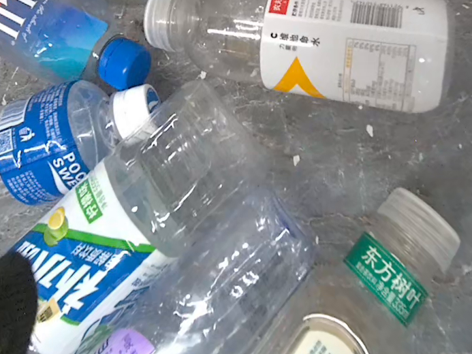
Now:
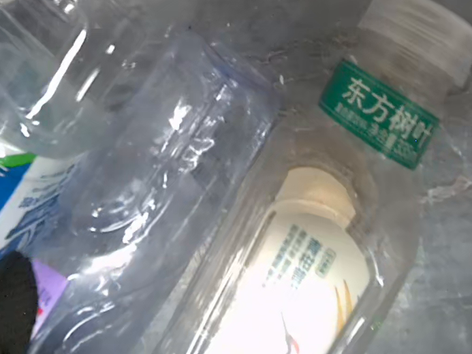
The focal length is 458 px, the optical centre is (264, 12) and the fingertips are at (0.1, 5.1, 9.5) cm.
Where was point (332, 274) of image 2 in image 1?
out of view
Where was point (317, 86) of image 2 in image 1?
[343, 250]
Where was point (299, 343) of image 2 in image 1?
out of view
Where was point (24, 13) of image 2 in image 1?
[171, 152]
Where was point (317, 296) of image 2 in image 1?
out of view
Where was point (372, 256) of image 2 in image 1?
out of view
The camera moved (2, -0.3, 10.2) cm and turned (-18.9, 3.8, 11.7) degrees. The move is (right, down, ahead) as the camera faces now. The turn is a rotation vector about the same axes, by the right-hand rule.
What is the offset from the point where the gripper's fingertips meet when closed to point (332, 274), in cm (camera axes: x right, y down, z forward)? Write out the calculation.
Match in image 1: out of view, so can't triangulate
Estimated depth ≈ 13.9 cm
Right of the camera ≈ 2.1 cm
Down from the camera ≈ 7.4 cm
From the fingertips = (right, down, depth) - fingertips = (2.1, 7.4, 13.9) - (0.1, 5.1, 9.5) = (2.0, 2.3, 4.4) cm
Would the fingertips close on that exact spot? no
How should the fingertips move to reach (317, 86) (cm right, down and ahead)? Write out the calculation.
Match in image 1: (343, 250)
Lens distortion: small, but non-square pixels can throw off triangulation
Estimated depth ≈ 20.1 cm
Right of the camera ≈ 2.3 cm
Down from the camera ≈ 3.0 cm
From the fingertips = (right, down, depth) - fingertips = (2.3, 3.0, 20.1) - (0.1, 5.1, 9.5) = (2.2, -2.1, 10.6) cm
Would the fingertips close on that exact spot? no
